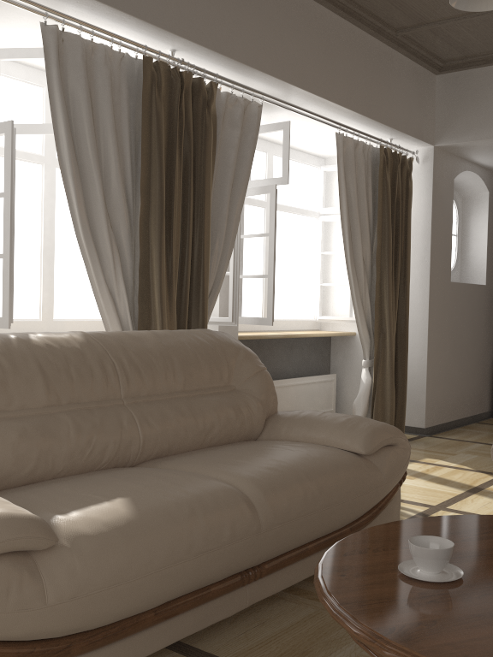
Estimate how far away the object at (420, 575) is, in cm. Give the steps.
Edge pixels: (398, 568), (463, 574)
Real span ≈ 15.3 cm
Span in the image = √((463 − 398)² + (574 − 568)²) = 65 px
Focal length ≈ 760 px
Distance = focal length × real span ÷ span in the image = 760 × 15.3 ÷ 65 = 178.9 cm
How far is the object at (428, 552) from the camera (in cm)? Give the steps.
Edge pixels: (409, 545), (454, 545)
Real span ≈ 10.6 cm
Span in the image = 454 − 409 = 45 px
Distance = focal length × real span ÷ span in the image = 760 × 10.6 ÷ 45 = 179.0 cm
